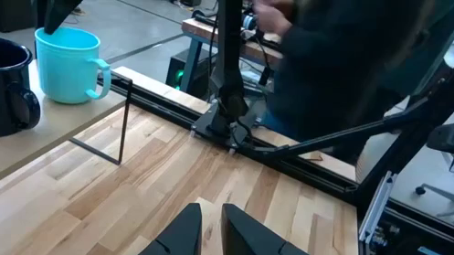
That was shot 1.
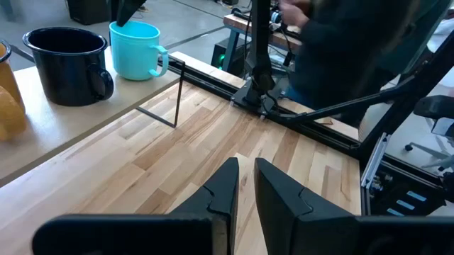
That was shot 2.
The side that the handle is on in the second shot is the left.
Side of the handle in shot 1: left.
